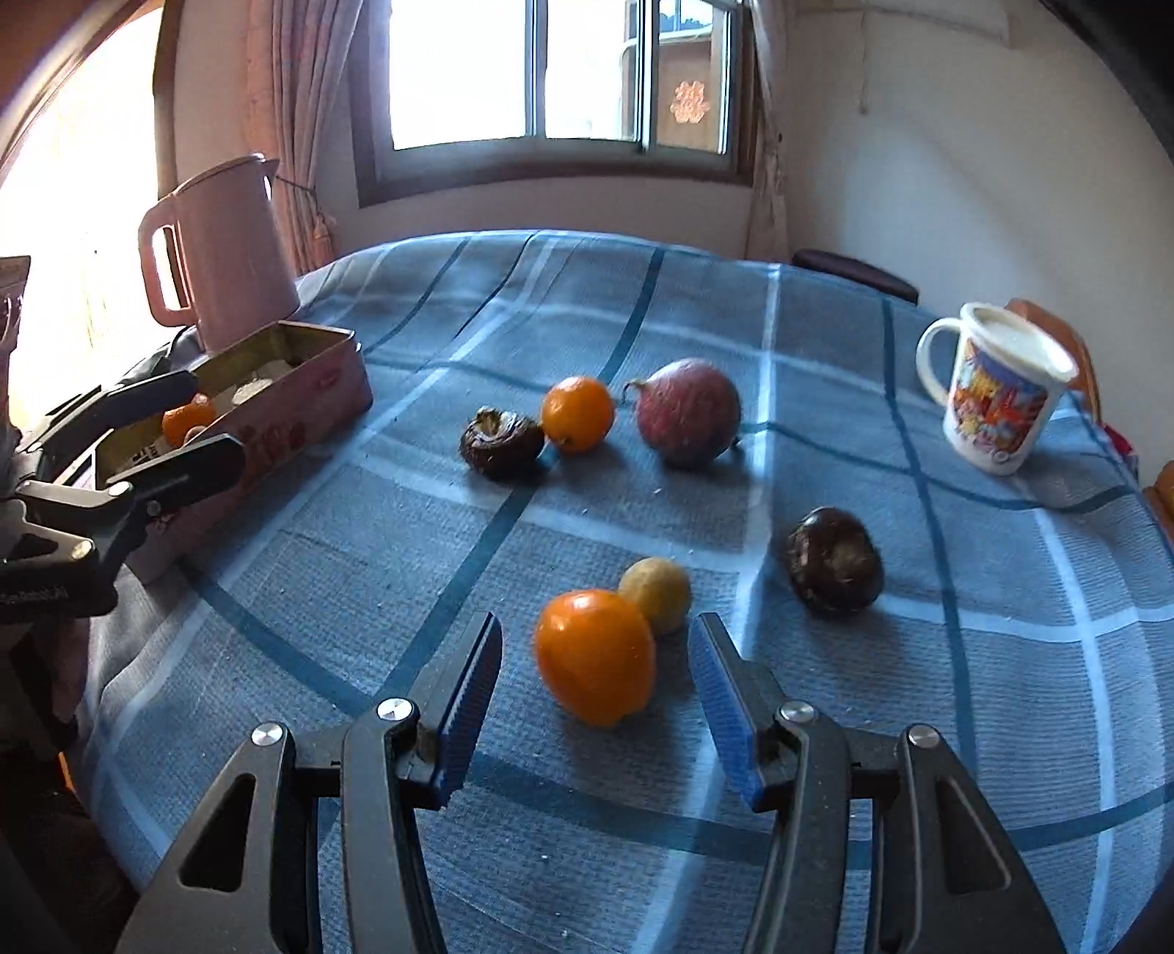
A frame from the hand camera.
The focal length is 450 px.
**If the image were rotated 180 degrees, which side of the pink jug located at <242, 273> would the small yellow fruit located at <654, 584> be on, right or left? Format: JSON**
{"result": "left"}

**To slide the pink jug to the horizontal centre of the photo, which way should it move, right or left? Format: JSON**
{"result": "right"}

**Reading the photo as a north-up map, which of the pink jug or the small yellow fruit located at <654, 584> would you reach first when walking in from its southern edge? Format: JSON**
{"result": "the small yellow fruit"}

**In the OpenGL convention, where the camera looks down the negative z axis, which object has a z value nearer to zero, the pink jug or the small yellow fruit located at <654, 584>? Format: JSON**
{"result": "the small yellow fruit"}

